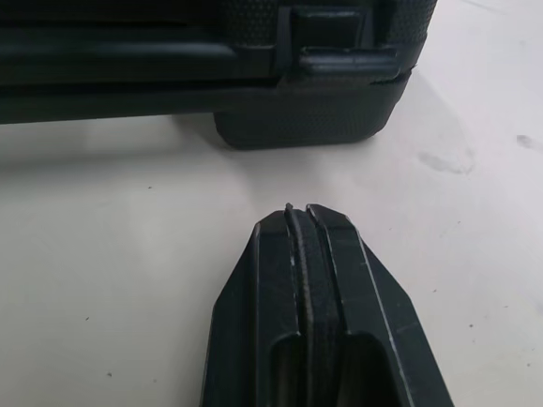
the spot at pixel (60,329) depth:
99 mm
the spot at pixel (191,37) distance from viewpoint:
90 mm
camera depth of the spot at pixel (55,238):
115 mm
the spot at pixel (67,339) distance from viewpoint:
97 mm
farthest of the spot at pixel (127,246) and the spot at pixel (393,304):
The spot at pixel (127,246)
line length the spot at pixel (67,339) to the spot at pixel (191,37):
84 mm
